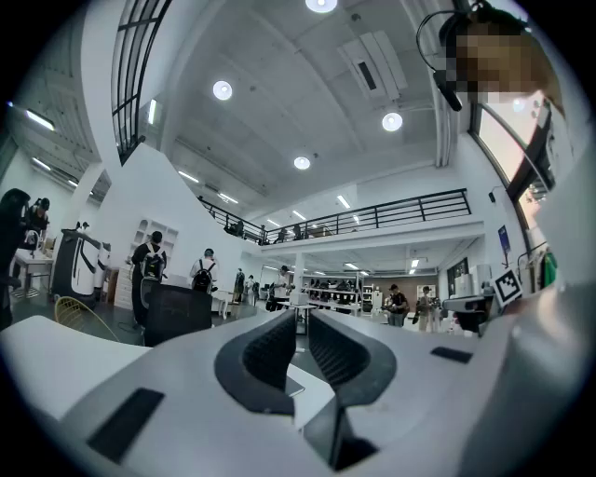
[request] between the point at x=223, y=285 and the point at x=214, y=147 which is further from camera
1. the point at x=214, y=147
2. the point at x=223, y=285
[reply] 1. the point at x=214, y=147
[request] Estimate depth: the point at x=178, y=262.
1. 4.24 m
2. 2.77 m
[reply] 2. 2.77 m
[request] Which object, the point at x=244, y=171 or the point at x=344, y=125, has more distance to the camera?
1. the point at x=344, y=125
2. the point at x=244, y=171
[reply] 2. the point at x=244, y=171
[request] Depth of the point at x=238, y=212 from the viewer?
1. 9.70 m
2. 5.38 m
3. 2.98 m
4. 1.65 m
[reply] 1. 9.70 m
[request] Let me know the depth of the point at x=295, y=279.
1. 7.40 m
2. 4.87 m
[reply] 2. 4.87 m
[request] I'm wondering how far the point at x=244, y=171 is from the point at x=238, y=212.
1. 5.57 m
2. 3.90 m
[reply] 2. 3.90 m
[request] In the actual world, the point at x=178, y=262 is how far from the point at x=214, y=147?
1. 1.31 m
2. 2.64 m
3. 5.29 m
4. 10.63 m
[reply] 3. 5.29 m
